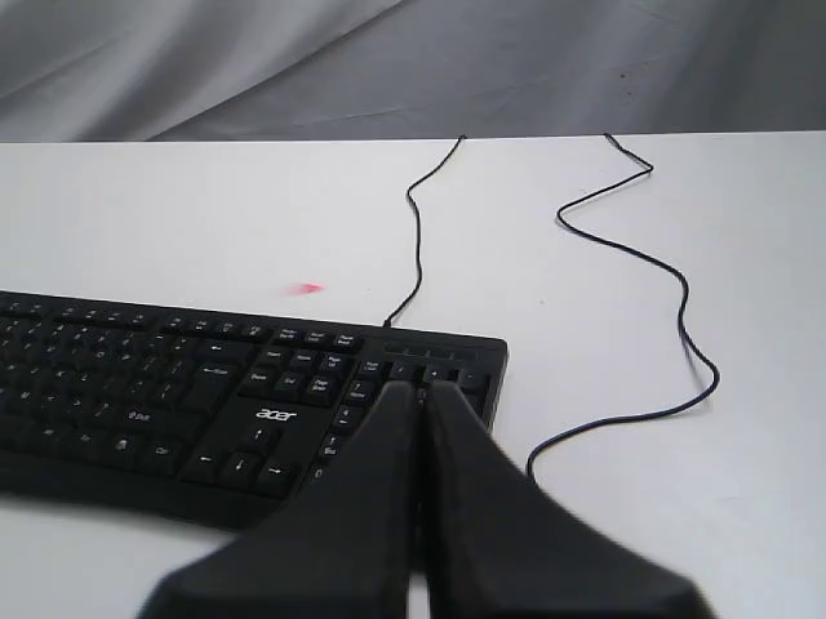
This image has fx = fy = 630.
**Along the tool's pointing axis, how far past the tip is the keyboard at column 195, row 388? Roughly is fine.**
Close to 9 in.

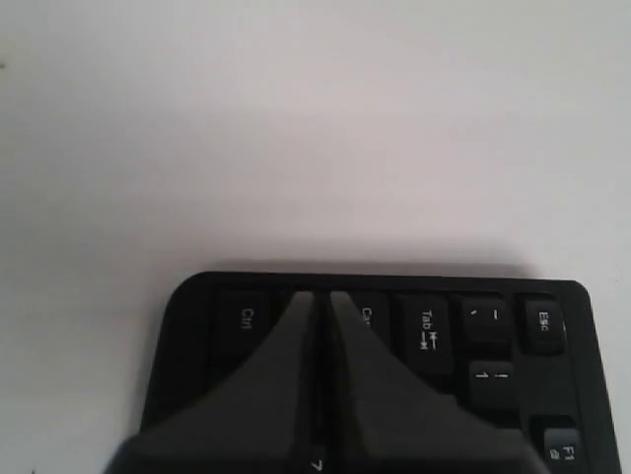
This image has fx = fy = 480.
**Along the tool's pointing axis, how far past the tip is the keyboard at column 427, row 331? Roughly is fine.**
Close to 1 in.

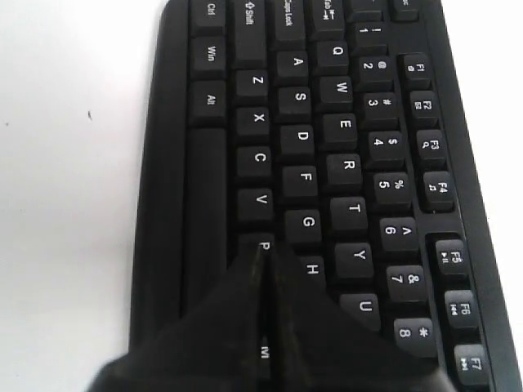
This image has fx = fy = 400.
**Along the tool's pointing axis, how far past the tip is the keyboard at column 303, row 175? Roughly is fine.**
Close to 2 in.

